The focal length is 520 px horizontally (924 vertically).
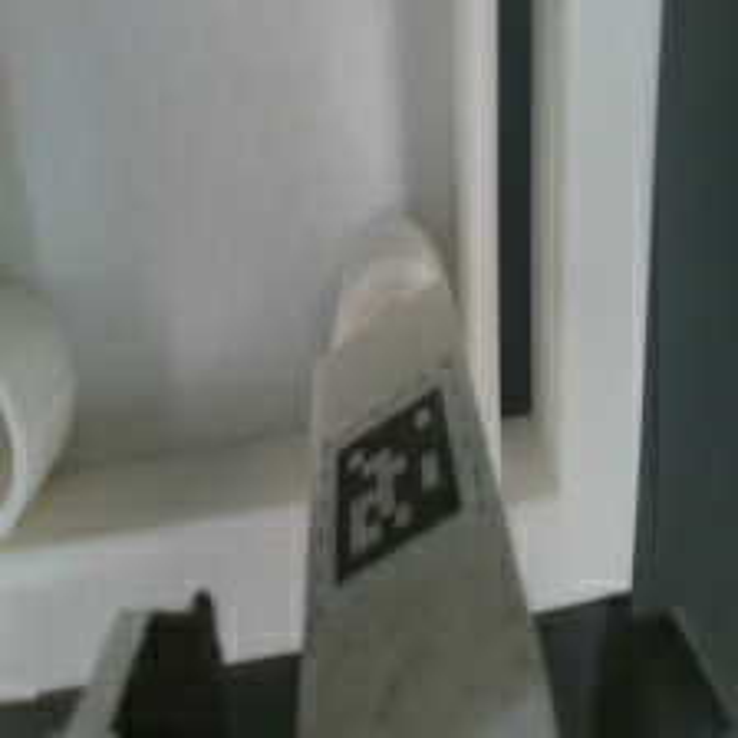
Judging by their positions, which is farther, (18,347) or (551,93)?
(18,347)

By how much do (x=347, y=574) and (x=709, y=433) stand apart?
0.457 ft

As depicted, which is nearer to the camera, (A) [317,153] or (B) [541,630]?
(A) [317,153]

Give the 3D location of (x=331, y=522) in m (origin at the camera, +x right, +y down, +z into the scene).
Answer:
(-0.007, 0.015, 0.090)

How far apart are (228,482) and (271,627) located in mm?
27

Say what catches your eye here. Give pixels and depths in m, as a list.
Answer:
- leg [397,462]: 0.091 m

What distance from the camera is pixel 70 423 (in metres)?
0.16

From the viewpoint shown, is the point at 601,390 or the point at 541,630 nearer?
the point at 601,390

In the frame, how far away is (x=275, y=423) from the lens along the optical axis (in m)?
0.16

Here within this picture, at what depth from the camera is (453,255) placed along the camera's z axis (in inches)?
5.96

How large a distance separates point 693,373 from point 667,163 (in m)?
0.04

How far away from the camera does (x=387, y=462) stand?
0.09 meters

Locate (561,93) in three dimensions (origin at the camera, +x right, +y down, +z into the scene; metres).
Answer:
(0.042, -0.034, 0.117)

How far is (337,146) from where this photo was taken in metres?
0.15

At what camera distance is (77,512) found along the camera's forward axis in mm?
151

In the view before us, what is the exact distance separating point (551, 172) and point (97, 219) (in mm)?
126

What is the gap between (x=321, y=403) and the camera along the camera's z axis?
0.361ft

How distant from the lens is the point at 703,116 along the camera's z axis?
14.6 centimetres
